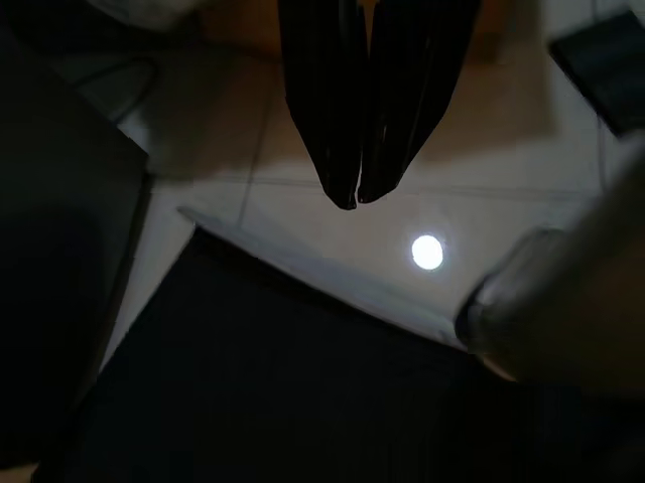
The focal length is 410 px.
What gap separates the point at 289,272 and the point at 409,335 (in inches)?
7.28

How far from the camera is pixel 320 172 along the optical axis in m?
0.093

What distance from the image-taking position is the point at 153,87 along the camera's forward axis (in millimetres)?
830

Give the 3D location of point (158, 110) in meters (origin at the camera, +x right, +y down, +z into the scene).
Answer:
(-0.329, -0.255, 0.818)

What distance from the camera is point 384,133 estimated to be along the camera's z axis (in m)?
0.079

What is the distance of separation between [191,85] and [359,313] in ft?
1.938

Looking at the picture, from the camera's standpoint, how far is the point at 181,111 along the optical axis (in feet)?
2.669

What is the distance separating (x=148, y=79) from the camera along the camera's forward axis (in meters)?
0.834

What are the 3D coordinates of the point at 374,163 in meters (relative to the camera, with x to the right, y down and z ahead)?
(0.011, -0.015, 0.086)

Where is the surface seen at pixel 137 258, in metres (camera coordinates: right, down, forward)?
(-0.311, 0.036, 0.685)

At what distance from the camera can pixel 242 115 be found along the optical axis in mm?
795

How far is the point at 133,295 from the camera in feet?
2.112

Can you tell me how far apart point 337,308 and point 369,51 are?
1.590ft

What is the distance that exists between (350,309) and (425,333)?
10.0 centimetres

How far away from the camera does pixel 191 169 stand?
771mm

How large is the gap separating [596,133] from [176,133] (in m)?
0.761

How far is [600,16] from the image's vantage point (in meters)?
0.813

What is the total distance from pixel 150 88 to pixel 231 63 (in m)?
0.173
